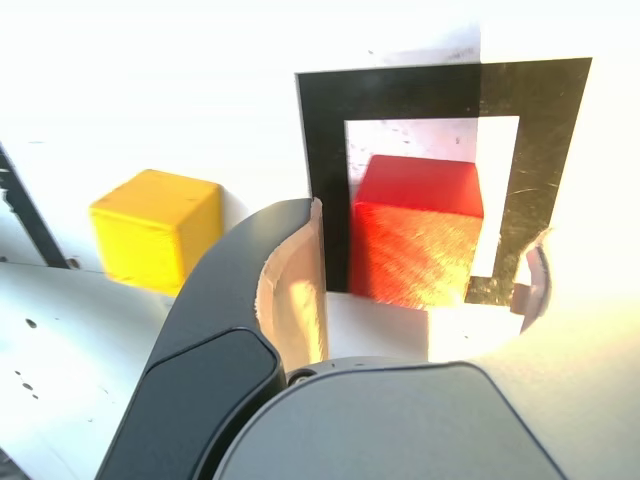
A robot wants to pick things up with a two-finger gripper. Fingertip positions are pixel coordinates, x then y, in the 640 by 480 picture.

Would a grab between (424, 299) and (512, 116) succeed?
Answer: Yes

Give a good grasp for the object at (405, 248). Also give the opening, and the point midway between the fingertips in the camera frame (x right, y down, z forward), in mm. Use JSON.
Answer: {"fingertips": [[334, 206], [502, 223]], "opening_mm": 61, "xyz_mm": [36, -10, 144]}

